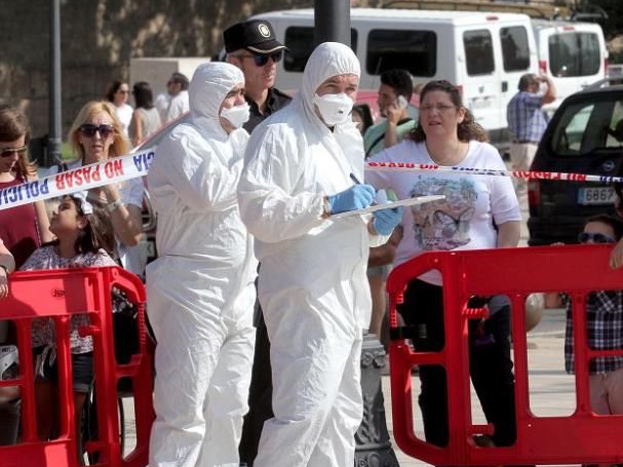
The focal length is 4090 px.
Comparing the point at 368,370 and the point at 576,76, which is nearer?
the point at 368,370

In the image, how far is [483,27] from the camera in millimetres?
59558

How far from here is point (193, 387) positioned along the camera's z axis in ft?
48.7

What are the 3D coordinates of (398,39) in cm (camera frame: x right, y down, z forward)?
(125, -279, 5872)

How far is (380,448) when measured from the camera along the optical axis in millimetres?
16635

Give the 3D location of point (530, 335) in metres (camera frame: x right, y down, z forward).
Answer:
(1.57, 0.73, 29.37)

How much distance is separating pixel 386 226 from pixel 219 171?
3.26 ft

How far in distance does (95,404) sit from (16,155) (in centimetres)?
120

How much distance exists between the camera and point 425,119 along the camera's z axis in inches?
682

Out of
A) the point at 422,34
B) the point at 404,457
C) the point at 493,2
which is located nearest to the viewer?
the point at 404,457

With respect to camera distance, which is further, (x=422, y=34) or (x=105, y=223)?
(x=422, y=34)

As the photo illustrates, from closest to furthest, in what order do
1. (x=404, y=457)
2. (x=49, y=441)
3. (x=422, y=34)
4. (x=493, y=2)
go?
(x=49, y=441), (x=404, y=457), (x=422, y=34), (x=493, y=2)

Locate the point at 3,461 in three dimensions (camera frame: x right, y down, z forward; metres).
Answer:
(-1.19, 0.88, 15.80)

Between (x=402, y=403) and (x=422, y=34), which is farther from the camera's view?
(x=422, y=34)

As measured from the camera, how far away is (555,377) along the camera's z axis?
80.9 feet

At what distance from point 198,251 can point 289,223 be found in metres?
1.68

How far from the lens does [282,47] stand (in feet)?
52.9

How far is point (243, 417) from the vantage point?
16187mm

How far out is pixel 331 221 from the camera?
13485 mm

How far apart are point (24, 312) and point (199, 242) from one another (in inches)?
46.0

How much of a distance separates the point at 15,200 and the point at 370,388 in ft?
6.19

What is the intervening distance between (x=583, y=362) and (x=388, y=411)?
229 inches

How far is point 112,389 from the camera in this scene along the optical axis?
16.4m
